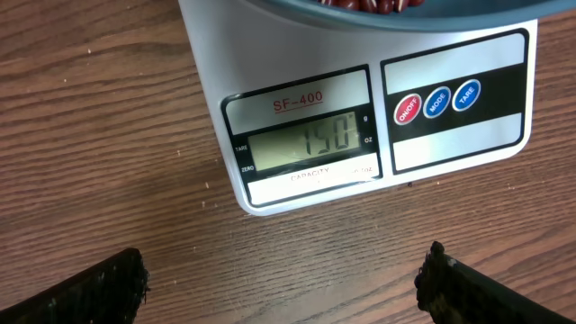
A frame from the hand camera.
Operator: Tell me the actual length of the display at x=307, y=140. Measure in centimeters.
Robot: 5 centimeters.
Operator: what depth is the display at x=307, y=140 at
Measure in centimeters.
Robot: 14 centimeters.
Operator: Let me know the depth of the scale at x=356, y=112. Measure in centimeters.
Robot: 14 centimeters.
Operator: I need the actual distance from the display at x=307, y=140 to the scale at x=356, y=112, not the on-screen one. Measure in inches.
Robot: 1 inch.
